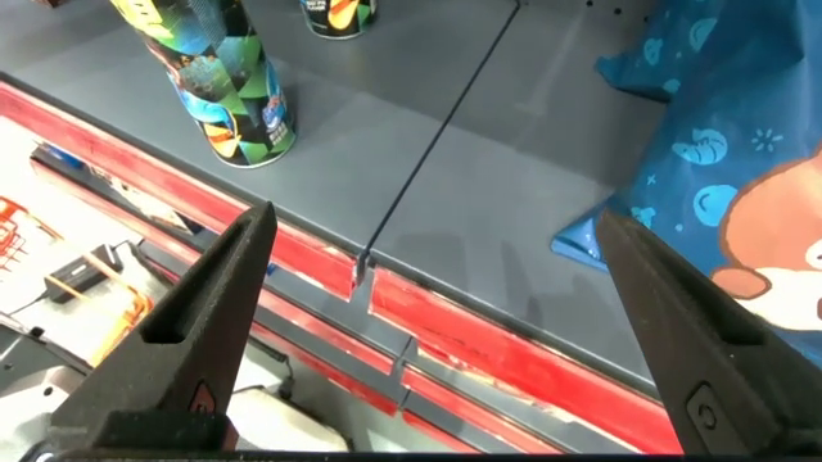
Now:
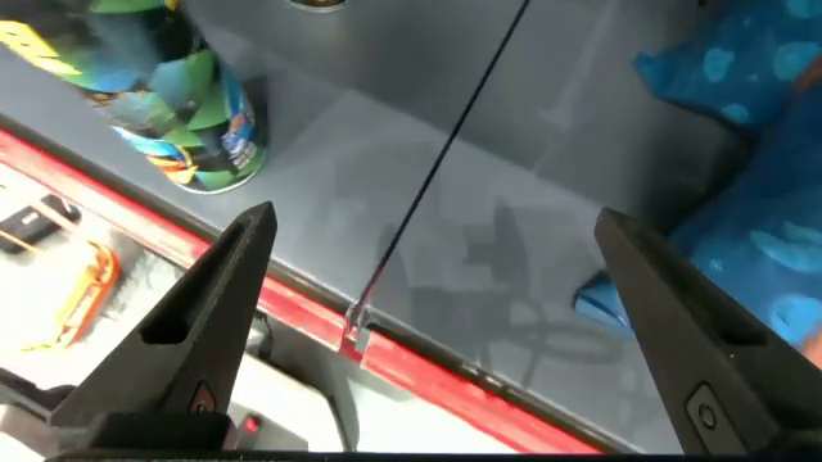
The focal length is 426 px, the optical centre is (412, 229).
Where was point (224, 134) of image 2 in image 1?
[264, 107]
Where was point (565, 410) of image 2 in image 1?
[544, 330]
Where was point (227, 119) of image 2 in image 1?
[267, 96]
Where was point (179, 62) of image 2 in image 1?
[238, 38]
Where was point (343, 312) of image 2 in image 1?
[353, 256]
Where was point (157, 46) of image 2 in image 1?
[225, 23]
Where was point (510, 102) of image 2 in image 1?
[492, 96]
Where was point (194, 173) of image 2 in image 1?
[238, 143]
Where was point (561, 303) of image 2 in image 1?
[541, 245]
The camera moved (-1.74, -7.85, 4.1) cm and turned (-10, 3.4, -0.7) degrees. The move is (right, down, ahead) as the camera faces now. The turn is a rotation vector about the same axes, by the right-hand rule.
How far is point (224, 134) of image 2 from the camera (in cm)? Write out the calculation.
In image 1: (264, 107)
Lens distortion: small
Corrected for the turn = (264, 107) rotated by (10, -3.4, 0.7) degrees = (225, 15)
Shift in y = 15 − 134 = -119 px
Pixels from centre = 15 − 229 = -214 px
Depth = (focal length × move down − pixels from centre × move ahead) / shift = (426 × (-7.85) − (-214) × 4.1) / (-119) = (-3344.1 − (-877.4)) / (-119) = -2466.7 / (-119) = 20.7 cm
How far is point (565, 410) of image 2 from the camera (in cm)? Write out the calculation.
In image 1: (544, 330)
Lens distortion: small
Corrected for the turn = (544, 330) rotated by (10, -3.4, 0.7) degrees = (513, 254)
Shift in y = 254 − 410 = -156 px
Pixels from centre = 254 − 229 = 25 px
Depth = (focal length × move down − pixels from centre × move ahead) / shift = (426 × (-7.85) − 25 × 4.1) / (-156) = (-3344.1 − 102.5) / (-156) = -3446.6 / (-156) = 22.1 cm
